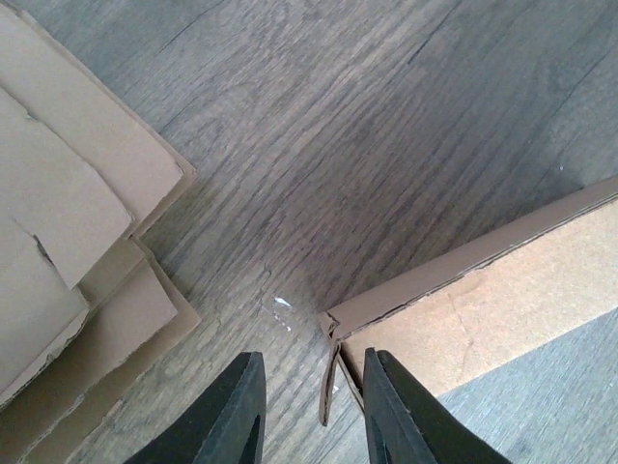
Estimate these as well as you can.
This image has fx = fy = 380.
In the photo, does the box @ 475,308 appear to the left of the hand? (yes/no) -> no
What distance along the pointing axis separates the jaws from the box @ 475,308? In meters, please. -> Approx. 0.026 m.
